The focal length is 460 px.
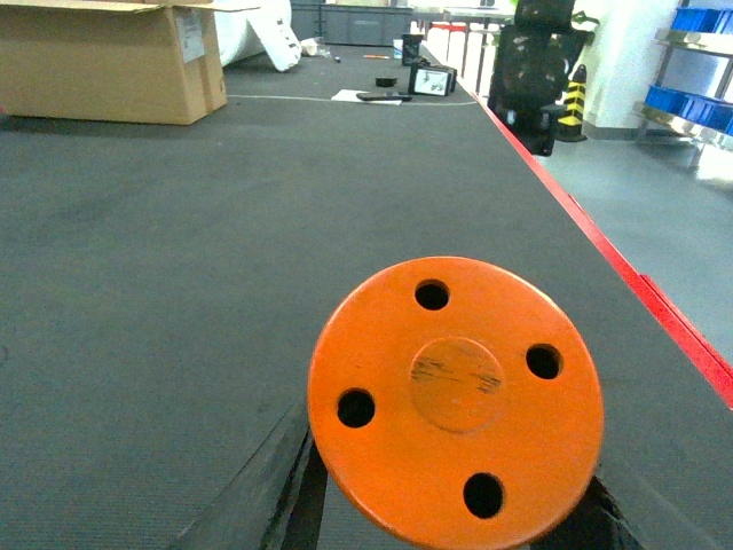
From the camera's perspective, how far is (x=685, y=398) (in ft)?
1.316

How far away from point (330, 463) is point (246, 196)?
730 millimetres

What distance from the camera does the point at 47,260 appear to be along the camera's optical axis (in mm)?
556

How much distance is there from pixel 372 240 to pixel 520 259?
20.0cm

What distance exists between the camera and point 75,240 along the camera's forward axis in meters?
0.602

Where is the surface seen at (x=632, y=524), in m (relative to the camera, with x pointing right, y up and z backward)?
(0.035, -0.033, -0.062)

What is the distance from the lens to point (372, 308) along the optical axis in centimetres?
7.1

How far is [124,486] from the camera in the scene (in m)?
0.311

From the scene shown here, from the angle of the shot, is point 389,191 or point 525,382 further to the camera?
point 389,191

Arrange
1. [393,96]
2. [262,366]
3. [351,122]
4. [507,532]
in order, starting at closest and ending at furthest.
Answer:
[507,532]
[262,366]
[351,122]
[393,96]

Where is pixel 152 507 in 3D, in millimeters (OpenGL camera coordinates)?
(-145, -146, -300)

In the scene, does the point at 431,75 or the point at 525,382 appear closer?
the point at 525,382

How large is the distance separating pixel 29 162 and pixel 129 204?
12.61 inches

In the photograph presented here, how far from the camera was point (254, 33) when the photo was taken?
5.920 feet

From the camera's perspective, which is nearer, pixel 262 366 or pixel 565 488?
pixel 565 488

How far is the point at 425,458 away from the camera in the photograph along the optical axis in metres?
0.066

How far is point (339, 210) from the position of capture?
71.9 centimetres

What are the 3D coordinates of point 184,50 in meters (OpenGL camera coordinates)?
(-0.425, 0.528, -1.031)

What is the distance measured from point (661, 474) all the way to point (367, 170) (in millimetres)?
691

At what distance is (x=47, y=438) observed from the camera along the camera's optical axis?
34.0cm

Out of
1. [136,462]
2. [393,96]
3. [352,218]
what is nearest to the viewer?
[136,462]

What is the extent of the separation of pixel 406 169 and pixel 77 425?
2.306ft

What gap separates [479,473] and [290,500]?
0.089 feet
